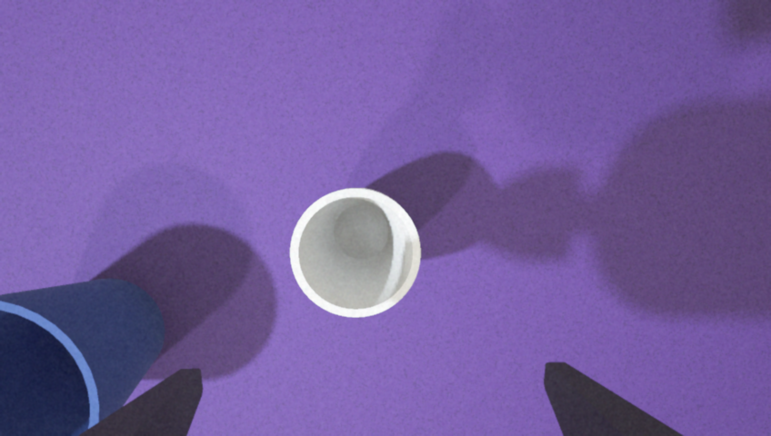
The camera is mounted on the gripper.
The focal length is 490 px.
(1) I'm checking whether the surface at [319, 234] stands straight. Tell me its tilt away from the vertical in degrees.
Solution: 10°
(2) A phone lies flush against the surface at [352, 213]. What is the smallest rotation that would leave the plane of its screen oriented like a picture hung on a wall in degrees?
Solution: 90°
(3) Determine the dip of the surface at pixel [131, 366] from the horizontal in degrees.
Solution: 82°
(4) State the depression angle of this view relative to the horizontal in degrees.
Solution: 84°
